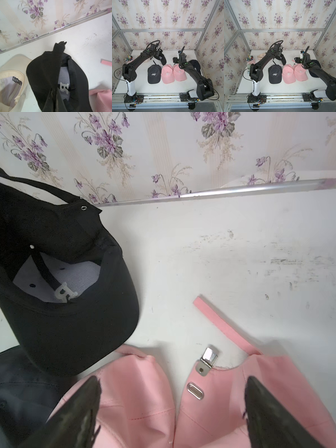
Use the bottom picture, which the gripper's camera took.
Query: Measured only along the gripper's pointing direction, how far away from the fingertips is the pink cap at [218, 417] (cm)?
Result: About 7.5 cm, forward only.
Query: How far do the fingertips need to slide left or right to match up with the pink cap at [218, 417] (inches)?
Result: From here, 2.4 in to the right.
